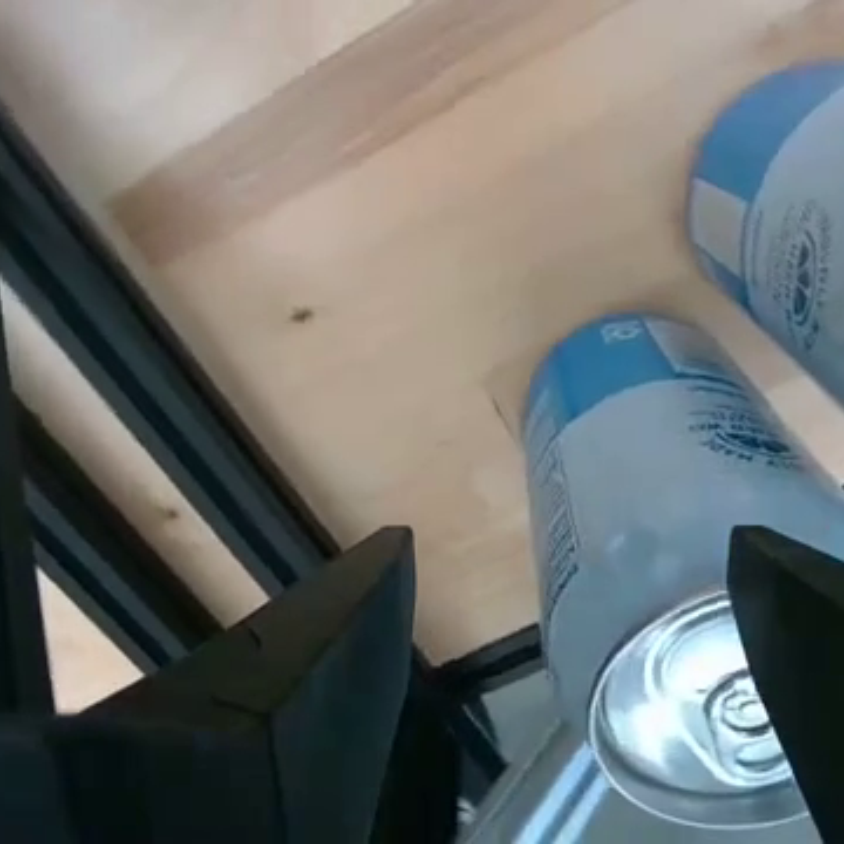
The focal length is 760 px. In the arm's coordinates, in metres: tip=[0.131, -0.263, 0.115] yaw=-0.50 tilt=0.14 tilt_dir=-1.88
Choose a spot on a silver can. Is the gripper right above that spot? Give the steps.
Silver can: pixel (669, 634)
Going straight down, the gripper lands at: (522, 287)
Error right in the picture ≈ 0.018 m
Error up in the picture ≈ -0.019 m
Picture right, in the arm's axes = (cos(yaw), sin(yaw)) = (cos(-0.50), sin(-0.50)) = (0.878, -0.479)
Picture up, in the arm's axes = (-sin(yaw), cos(yaw)) = (0.479, 0.878)
Move = error right × picture right + error up × picture up = 0.018 × (0.878, -0.479) + (-0.019) × (0.479, 0.878) = (0.007, -0.025) m
Goal = tip + move = (0.131, -0.263) + (0.007, -0.025) = (0.138, -0.288) m
Distance to move = √(0.007² + (-0.025)²) = 0.026 m
Lined up (within 0.02 m)? 0.026 ≥ 0.02, so no
